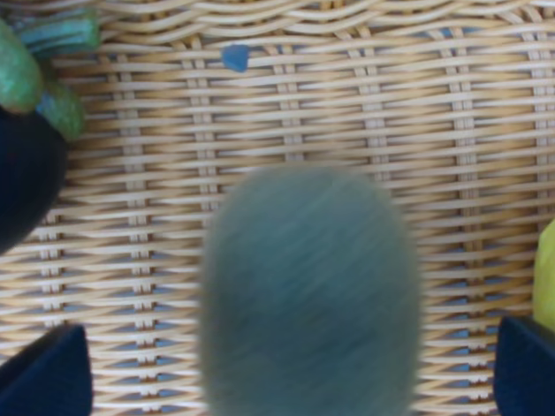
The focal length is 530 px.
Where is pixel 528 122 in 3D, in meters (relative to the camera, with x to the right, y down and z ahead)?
(0.085, -0.029, 0.183)

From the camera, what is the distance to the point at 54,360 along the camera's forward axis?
0.102m

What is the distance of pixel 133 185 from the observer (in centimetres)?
17.5

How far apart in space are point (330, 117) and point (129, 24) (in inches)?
2.76

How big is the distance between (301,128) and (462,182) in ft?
0.191

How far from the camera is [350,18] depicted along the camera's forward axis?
0.168 m

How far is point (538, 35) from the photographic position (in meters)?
0.181

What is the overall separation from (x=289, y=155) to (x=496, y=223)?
7.5 cm

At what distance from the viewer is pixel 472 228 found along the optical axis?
185 millimetres

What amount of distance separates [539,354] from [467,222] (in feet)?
0.291

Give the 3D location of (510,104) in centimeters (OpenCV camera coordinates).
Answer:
(7.9, -3.5, 18.2)

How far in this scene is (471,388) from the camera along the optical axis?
0.625 feet

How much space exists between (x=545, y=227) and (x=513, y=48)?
62mm

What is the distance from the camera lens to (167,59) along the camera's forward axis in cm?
17.1

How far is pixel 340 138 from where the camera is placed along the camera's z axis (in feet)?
0.586

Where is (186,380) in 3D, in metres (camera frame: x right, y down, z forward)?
(-0.031, 0.059, 0.183)

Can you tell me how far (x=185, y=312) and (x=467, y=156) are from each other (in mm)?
109

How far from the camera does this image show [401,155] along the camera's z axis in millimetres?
181
